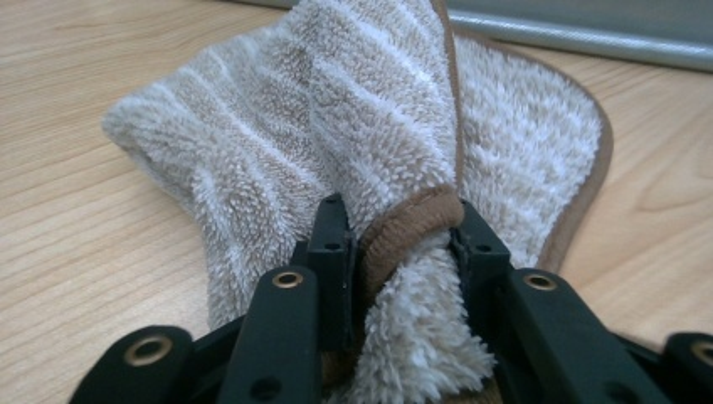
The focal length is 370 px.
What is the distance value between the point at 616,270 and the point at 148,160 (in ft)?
0.505

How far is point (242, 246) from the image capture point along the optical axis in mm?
98

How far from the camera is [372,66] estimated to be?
0.340 feet

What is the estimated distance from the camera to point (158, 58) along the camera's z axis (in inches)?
6.95

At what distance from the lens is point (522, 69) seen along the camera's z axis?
0.159 m

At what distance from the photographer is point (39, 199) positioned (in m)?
0.133

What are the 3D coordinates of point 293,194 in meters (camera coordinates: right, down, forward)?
(-0.019, -0.002, 0.106)

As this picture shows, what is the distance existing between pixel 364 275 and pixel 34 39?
8.68 inches

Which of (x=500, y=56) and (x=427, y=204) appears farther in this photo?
(x=500, y=56)

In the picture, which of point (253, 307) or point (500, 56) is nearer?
point (253, 307)

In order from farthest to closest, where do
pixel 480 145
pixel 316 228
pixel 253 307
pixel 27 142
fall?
pixel 27 142 > pixel 480 145 > pixel 316 228 > pixel 253 307

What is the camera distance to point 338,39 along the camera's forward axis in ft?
0.371

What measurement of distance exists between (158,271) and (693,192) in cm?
18.7

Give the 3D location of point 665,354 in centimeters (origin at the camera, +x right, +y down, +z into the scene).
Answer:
(4.8, 2.4, 5.6)

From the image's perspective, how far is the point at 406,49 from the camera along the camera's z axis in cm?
10.8

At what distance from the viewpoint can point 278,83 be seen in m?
0.138
